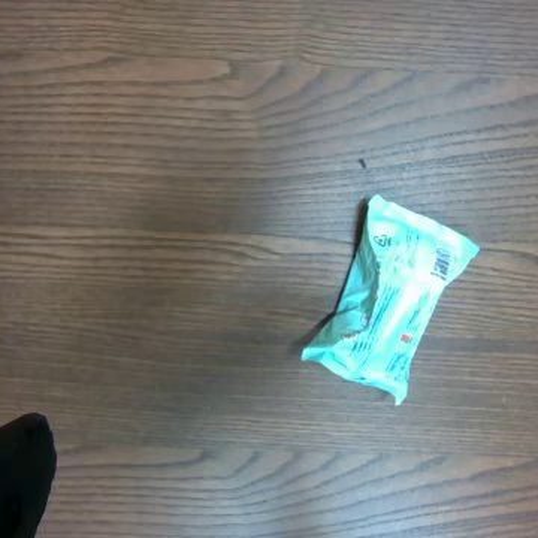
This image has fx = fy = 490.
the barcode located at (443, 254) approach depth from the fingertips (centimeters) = 23.1
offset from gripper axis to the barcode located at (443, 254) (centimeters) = right 9.7, down 6.4
